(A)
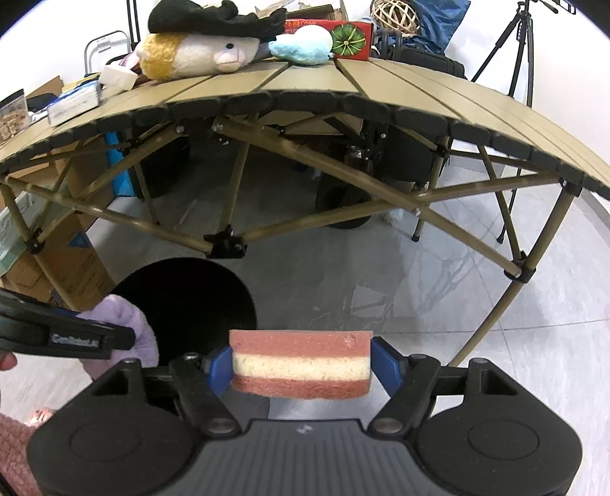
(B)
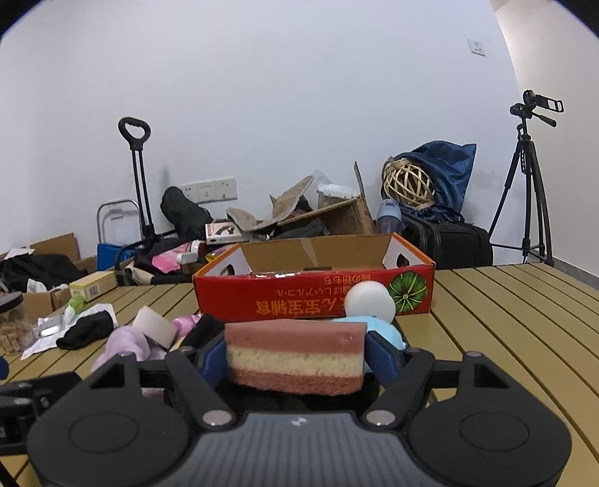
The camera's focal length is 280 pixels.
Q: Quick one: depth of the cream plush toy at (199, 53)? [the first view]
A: It's roughly 17.9 cm from the lens.
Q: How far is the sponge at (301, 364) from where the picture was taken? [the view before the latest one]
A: Close to 11.2 cm.
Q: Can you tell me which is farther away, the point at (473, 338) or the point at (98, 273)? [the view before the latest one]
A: My answer is the point at (98, 273).
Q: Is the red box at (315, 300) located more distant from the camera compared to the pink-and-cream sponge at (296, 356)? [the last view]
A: Yes
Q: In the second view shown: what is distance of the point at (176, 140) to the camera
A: The point at (176, 140) sits about 103.1 cm away.
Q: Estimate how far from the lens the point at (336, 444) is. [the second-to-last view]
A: It's about 5.0 cm away.
